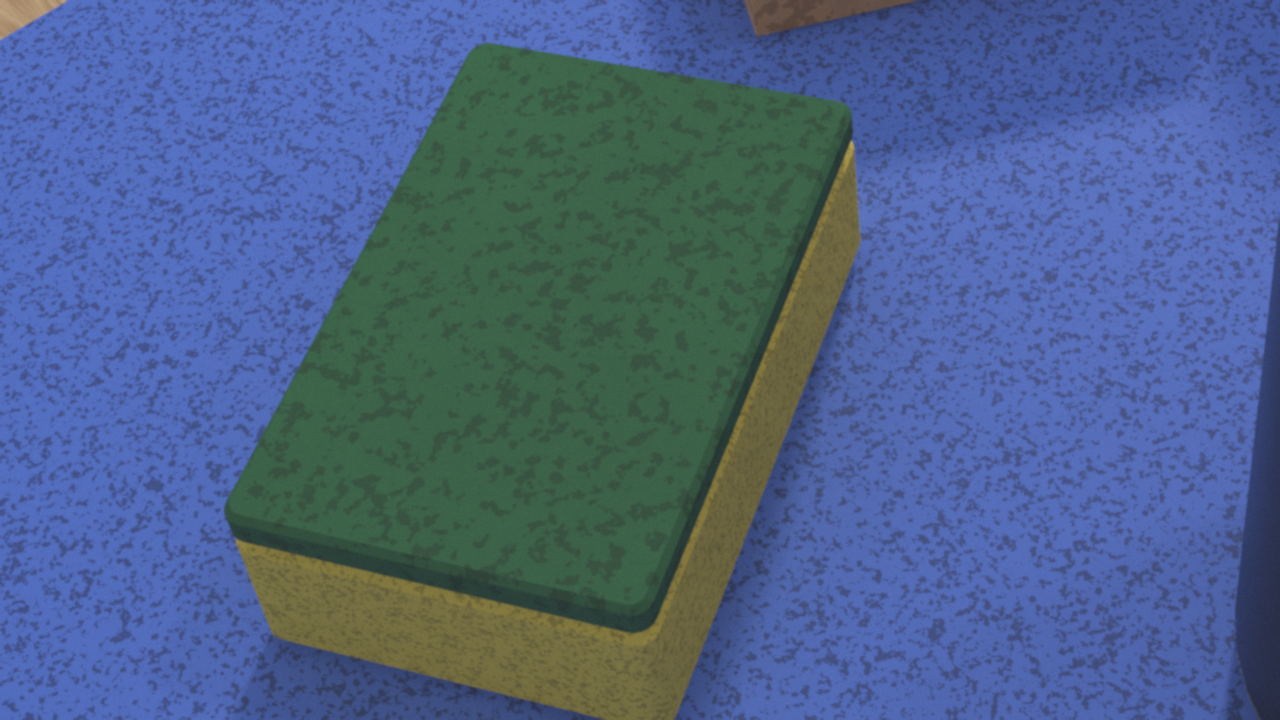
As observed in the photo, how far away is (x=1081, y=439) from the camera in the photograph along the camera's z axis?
0.378 m

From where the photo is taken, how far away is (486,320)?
364 millimetres

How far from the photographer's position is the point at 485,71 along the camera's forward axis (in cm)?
39.6

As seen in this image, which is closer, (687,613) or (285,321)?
(687,613)

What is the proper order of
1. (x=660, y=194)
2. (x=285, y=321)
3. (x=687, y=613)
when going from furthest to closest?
(x=285, y=321) → (x=660, y=194) → (x=687, y=613)

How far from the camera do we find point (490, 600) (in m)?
0.342

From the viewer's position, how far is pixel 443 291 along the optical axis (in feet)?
1.208

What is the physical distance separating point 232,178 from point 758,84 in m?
0.088

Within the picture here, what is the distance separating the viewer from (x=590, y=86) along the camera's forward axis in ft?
1.283

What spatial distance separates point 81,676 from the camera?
371 millimetres

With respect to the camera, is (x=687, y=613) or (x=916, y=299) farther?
(x=916, y=299)

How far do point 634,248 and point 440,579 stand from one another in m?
0.059

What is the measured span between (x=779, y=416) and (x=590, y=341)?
33 millimetres

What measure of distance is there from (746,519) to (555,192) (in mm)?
55

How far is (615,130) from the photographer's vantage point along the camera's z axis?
1.262ft

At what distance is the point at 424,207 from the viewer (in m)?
0.379

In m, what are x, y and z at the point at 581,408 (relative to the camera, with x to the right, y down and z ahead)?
(-0.008, 0.007, 0.352)

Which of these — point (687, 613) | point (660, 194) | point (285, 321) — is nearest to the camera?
point (687, 613)

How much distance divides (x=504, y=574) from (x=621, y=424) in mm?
28

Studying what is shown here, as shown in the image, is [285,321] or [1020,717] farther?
[285,321]

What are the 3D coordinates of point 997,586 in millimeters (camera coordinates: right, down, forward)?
(50, 32, 363)

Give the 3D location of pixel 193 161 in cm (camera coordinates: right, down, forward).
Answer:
(-7.4, -3.3, 43.4)

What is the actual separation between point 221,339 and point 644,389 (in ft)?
0.285
